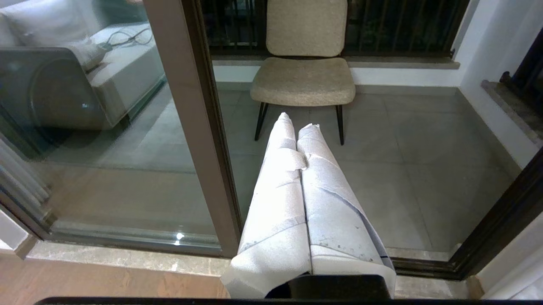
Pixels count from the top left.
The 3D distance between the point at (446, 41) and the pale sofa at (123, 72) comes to 7.6 ft.
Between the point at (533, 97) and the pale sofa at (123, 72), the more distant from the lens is the point at (533, 97).
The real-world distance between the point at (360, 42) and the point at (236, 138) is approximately 4.1 ft.
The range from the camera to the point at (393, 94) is 7.3 ft.
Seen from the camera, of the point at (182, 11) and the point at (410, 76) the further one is the point at (410, 76).
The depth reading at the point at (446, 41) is 6.8 ft.
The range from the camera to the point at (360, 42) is 7.2 ft.
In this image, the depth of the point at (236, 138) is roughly 6.7 ft.
